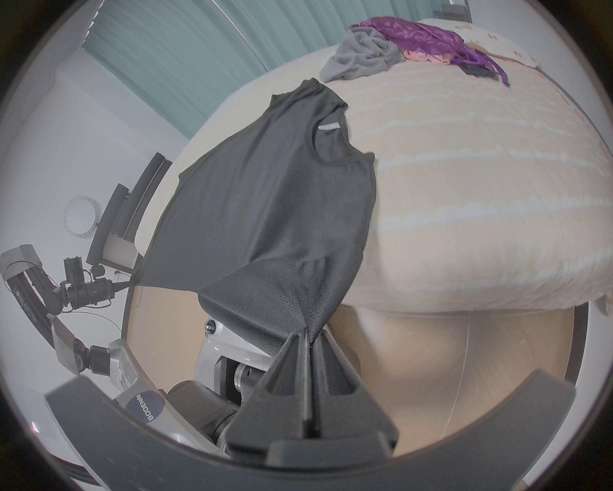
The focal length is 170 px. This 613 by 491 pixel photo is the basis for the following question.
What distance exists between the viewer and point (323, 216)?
0.594 feet

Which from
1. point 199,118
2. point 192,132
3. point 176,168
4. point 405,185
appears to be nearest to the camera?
point 405,185

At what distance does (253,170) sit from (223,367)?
501mm

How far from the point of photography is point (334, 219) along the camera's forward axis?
0.17 m

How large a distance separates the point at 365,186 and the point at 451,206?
0.09 meters

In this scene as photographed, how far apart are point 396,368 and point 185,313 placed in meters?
1.20

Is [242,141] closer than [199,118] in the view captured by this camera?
Yes

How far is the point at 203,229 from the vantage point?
0.30 metres

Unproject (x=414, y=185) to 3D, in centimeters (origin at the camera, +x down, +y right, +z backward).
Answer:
(-6.2, 11.2, -14.7)

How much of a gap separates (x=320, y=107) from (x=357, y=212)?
0.880 ft

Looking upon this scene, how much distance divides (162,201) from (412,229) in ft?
2.75

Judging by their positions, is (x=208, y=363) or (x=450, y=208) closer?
(x=450, y=208)

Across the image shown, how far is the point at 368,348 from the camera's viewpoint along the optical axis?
435 millimetres

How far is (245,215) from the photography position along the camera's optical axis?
0.819 feet

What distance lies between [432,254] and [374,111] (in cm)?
24.6

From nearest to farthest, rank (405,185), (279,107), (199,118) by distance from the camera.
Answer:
(405,185), (279,107), (199,118)

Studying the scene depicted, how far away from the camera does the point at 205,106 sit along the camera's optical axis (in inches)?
57.40

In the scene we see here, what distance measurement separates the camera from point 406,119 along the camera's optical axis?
182mm

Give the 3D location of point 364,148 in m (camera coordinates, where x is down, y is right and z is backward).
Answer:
(-0.130, 0.078, -0.196)

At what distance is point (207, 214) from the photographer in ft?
1.03

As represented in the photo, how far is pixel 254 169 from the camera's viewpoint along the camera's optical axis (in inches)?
11.22

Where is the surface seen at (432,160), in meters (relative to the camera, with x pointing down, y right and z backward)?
(-0.096, 0.143, -0.146)

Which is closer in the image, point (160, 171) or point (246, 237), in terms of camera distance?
point (246, 237)
